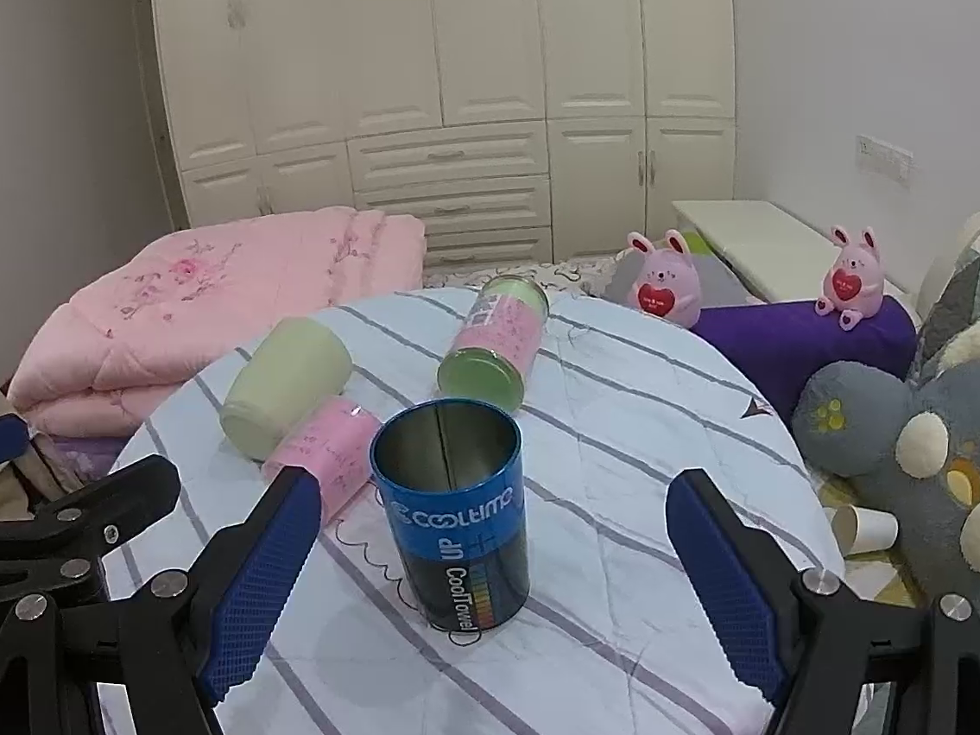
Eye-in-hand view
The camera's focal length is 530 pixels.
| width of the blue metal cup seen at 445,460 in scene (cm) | 5.8 |
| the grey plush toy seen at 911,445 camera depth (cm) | 55.3 |
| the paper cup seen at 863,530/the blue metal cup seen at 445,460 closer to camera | blue metal cup |
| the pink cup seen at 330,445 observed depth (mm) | 316 |
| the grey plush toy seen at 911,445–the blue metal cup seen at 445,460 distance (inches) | 26.6 |
